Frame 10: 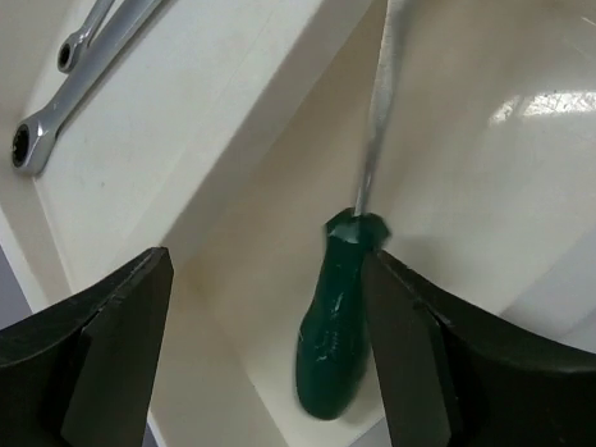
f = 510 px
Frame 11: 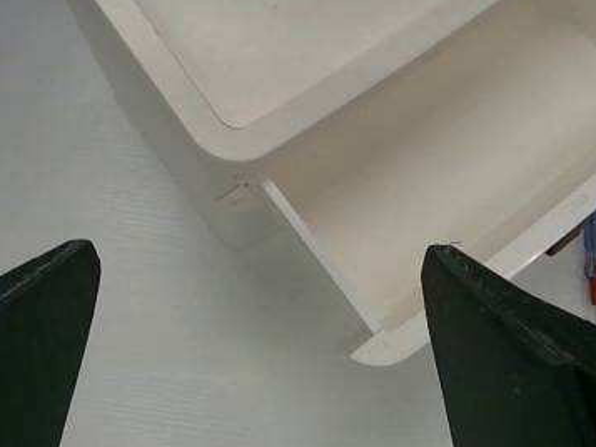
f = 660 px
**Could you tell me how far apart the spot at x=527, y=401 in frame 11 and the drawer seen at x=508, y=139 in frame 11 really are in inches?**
12.4

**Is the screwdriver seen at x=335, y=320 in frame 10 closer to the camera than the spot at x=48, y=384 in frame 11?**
no

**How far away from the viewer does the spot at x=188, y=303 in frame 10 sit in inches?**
10.6

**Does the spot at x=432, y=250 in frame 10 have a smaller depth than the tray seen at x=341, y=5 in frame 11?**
yes

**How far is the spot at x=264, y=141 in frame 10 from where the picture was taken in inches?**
6.7

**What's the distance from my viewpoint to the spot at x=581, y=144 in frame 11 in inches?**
15.1

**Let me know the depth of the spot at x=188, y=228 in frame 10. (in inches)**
7.3

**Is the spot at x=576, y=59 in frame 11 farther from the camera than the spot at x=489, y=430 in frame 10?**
yes

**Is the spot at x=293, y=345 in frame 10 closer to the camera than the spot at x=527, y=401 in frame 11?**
no

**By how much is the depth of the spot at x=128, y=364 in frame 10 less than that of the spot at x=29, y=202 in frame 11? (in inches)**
16.2

